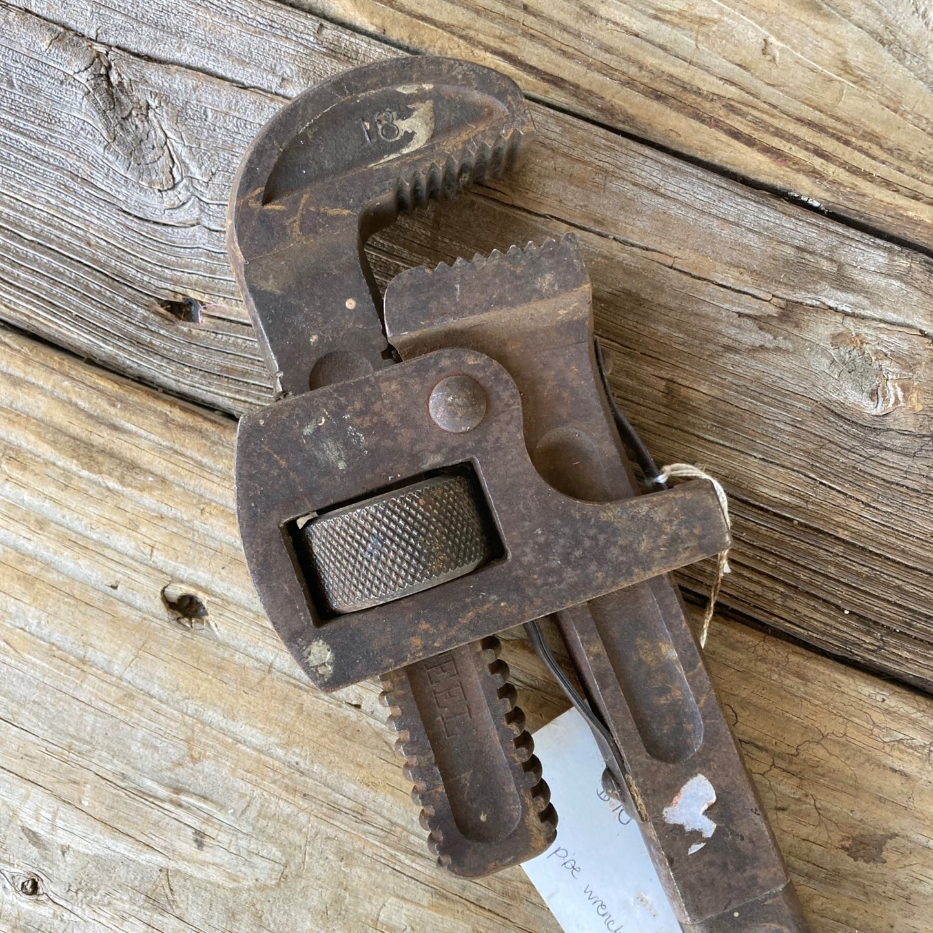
| breadth of the peeling paint flake seen at (x=693, y=809) | 10 millimetres |
| physical length of the serrated teeth on jaw seen at (x=458, y=171) | 32 millimetres |
| the peeling paint flake seen at (x=693, y=809) length | 17 millimetres |
